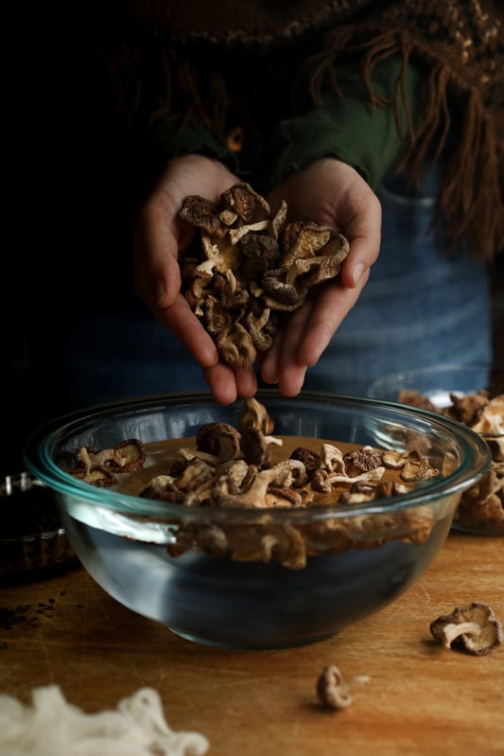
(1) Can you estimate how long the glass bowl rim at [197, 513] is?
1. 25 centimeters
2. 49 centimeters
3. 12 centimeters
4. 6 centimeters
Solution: 1
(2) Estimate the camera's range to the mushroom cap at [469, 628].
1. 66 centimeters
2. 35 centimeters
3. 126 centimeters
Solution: 1
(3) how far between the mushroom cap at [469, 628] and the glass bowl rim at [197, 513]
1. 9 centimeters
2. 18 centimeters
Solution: 2
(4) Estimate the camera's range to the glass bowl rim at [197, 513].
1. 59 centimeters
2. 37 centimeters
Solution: 1
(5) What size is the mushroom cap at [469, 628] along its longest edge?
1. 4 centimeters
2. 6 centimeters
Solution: 1
